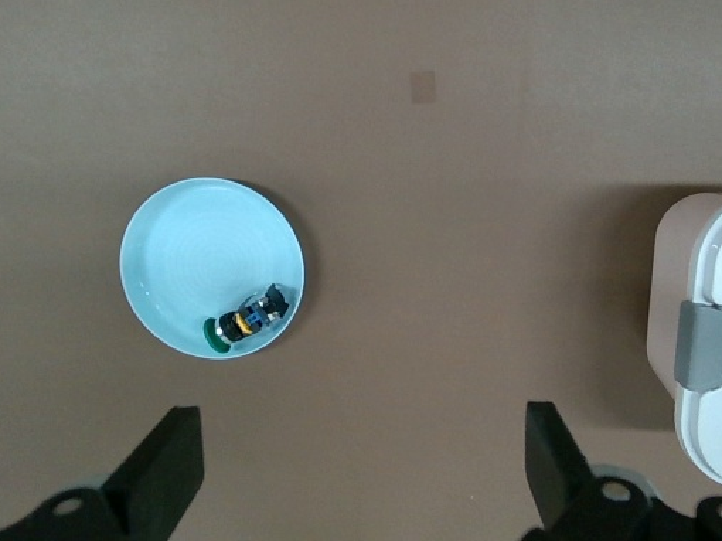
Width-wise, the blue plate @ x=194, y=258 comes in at 0.186m.
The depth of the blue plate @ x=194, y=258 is 0.557m.
